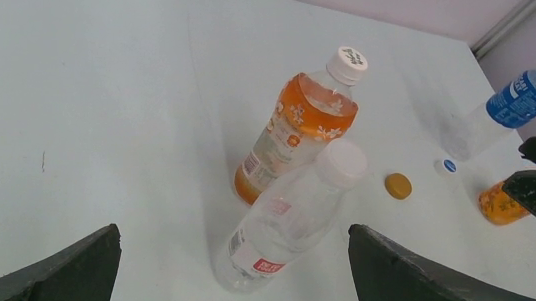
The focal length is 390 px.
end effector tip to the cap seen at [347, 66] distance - 21.8 cm
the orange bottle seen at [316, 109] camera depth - 33.9 cm
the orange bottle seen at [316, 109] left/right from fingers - Right: 7.0 cm
